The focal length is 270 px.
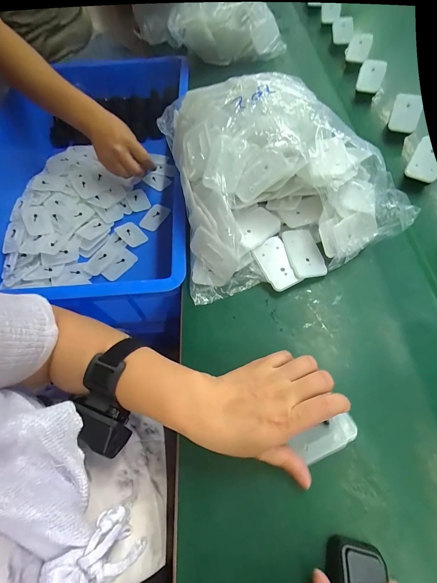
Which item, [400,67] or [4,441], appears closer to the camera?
[4,441]

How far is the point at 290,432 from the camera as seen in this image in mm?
221

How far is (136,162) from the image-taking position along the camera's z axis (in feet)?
1.803

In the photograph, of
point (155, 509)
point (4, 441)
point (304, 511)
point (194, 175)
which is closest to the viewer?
point (4, 441)

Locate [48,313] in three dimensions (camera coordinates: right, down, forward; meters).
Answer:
(-0.163, 0.021, 0.262)

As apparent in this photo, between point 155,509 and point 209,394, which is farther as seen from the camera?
point 155,509

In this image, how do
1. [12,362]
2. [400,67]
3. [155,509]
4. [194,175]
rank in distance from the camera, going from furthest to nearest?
1. [400,67]
2. [194,175]
3. [155,509]
4. [12,362]

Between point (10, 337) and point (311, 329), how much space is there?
0.287 meters

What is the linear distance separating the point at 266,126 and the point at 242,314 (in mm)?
224

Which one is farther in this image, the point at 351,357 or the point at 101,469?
the point at 351,357

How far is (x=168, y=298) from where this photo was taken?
1.220ft

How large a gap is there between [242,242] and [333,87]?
45.4 cm

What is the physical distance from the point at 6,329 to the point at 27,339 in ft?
0.070

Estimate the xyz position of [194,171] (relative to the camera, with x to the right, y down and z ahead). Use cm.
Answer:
(-2.9, -14.5, 33.1)

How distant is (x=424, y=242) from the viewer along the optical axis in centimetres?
34.8

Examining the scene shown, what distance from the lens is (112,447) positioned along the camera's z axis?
0.246 metres

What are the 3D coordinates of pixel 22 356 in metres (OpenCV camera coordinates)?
(-0.162, 0.054, 0.225)

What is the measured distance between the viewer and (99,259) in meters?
0.526

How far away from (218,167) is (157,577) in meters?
0.407

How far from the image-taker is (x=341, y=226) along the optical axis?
32.2 cm

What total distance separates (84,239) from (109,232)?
0.050 meters

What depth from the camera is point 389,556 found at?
218 mm

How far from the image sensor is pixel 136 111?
65.4cm
